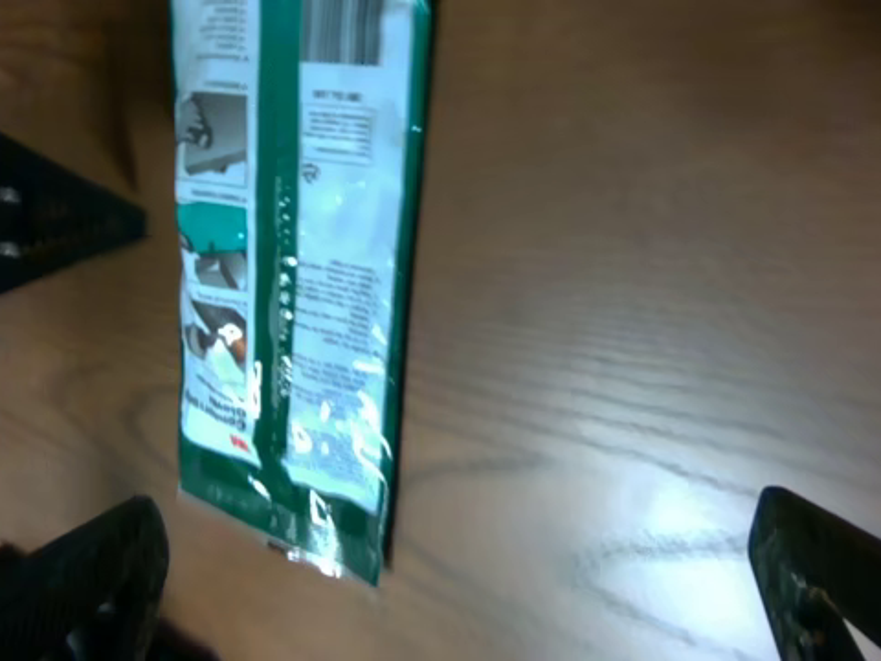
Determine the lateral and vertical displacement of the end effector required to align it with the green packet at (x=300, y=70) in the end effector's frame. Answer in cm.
left: 6.1 cm, up: 6.6 cm
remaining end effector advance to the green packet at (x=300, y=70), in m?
0.190 m
